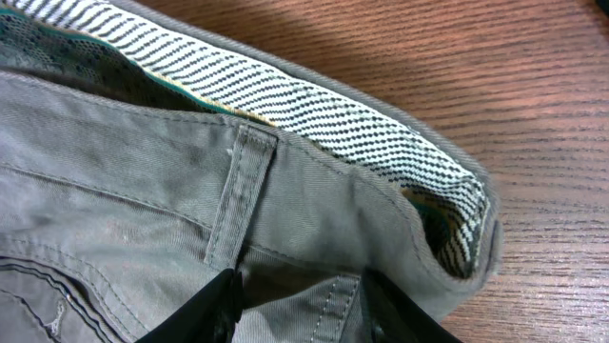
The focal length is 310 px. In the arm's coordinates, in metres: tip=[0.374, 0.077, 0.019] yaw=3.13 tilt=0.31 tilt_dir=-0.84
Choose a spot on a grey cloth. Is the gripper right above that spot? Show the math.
Grey cloth: at (155, 196)
Where the gripper would land: (313, 254)
Gap right in the image ≈ -0.068 m
Gap up in the image ≈ 0.016 m
Image right, in the arm's axes = (cos(yaw), sin(yaw)) = (cos(3.13), sin(3.13)) = (-1.000, 0.012)
Image up, in the arm's axes = (-sin(yaw), cos(yaw)) = (-0.012, -1.000)
Move = gap right × image right + gap up × image up = -0.068 × (-1.000, 0.012) + 0.016 × (-0.012, -1.000) = (0.068, -0.017) m
Target = tip + move = (0.374, 0.077) + (0.068, -0.017) = (0.442, 0.060) m
Distance to move = √(0.068² + (-0.017)²) = 0.070 m
Lined up (within 0.02 m)? 0.070 ≥ 0.02, so no
